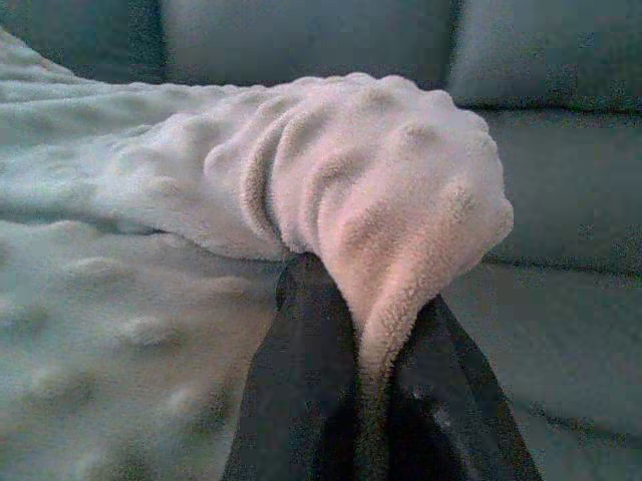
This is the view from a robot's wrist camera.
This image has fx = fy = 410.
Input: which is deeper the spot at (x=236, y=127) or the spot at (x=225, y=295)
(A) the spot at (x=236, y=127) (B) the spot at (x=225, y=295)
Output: A
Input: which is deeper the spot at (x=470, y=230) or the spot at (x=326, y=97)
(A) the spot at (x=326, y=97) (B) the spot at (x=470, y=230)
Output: A
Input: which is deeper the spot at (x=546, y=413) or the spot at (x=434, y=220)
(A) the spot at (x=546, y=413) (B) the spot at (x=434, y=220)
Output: A
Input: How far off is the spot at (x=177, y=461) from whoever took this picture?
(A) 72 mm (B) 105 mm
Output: A
